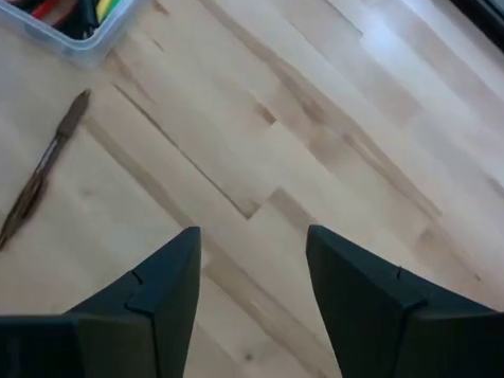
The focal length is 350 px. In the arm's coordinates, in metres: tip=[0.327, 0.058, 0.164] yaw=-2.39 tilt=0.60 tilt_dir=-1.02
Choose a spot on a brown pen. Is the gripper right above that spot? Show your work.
Brown pen: at (40, 172)
Spot straight below the gripper: (211, 259)
Offset right in the image ≈ -0.136 m
Offset up in the image ≈ 0.065 m
Image right, in the arm's axes = (cos(yaw), sin(yaw)) = (cos(-2.39), sin(-2.39)) = (-0.731, -0.683)
Image up, in the arm's axes = (-sin(yaw), cos(yaw)) = (0.683, -0.731)
Move = offset right * image right + offset up * image up = -0.136 * (-0.731, -0.683) + 0.065 * (0.683, -0.731) = (0.144, 0.045) m
New position = tip + move = (0.327, 0.058) + (0.144, 0.045) = (0.471, 0.103) m
Length of the move = sqrt(0.144^2 + 0.045^2) = 0.151 m
Lined up (within 0.02 m)? 0.151 >= 0.02, so no
